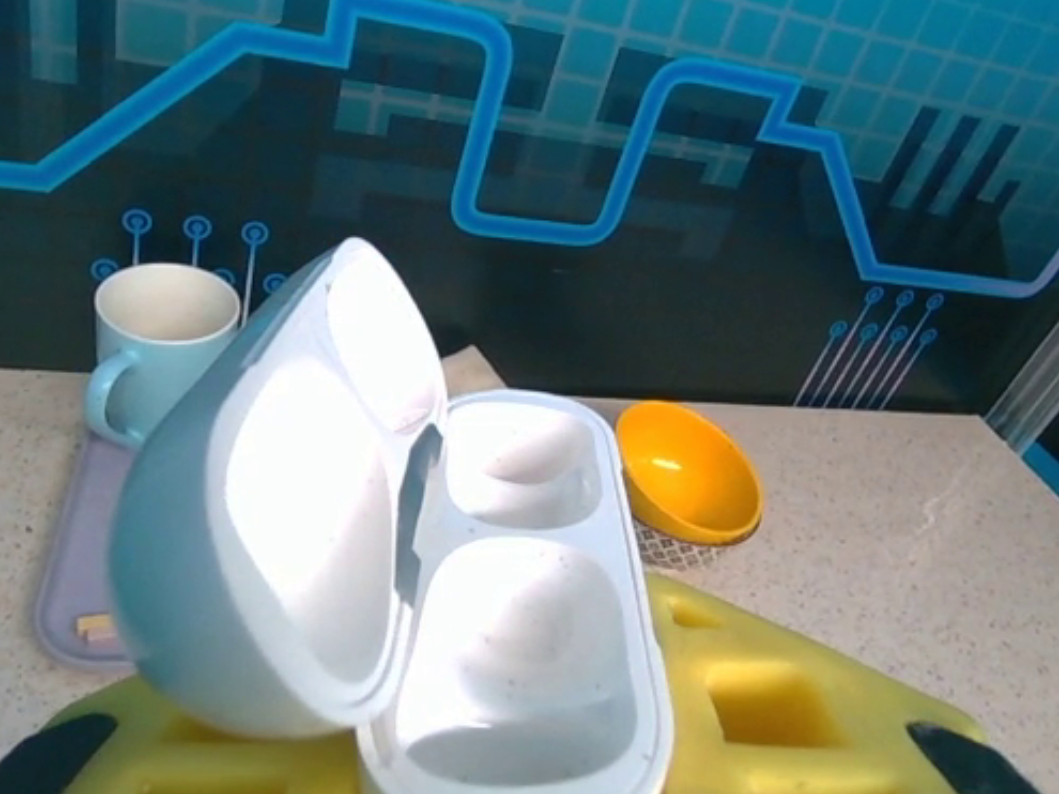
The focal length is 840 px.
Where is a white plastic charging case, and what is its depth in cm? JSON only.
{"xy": [349, 548], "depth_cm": 6.3}
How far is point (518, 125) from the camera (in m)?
0.563
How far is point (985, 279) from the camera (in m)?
0.769
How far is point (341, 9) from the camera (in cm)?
49.1
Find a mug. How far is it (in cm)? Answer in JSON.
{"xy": [163, 313], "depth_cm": 52.4}
